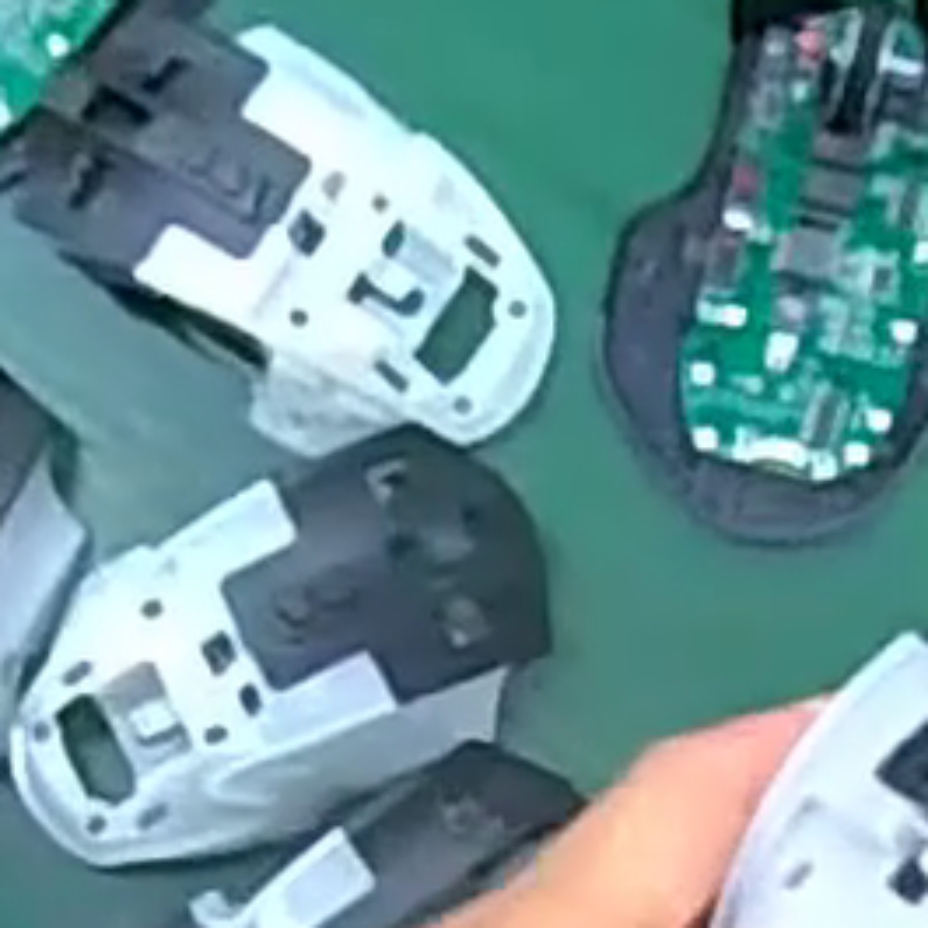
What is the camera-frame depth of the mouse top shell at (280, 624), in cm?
51.0
